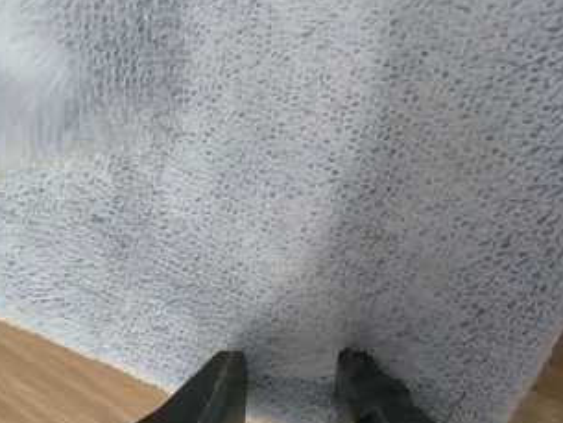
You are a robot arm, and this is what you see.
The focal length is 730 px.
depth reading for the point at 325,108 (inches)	5
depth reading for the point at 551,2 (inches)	4
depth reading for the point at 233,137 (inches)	5
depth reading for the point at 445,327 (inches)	5
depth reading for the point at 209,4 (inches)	5
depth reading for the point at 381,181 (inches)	5
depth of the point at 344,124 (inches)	5
